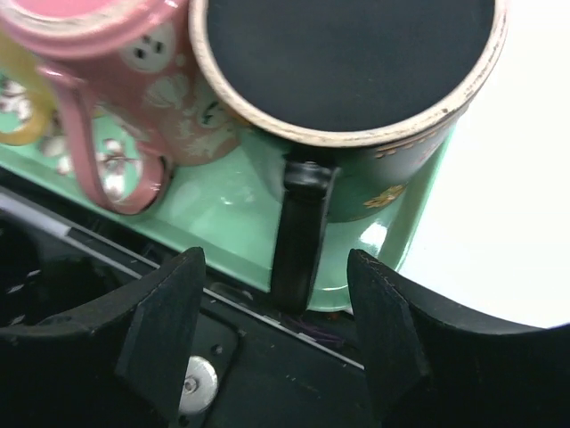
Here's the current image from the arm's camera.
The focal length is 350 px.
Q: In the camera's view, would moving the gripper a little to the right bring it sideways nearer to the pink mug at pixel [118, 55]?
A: no
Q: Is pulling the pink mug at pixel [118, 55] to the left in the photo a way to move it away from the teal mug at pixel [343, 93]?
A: yes
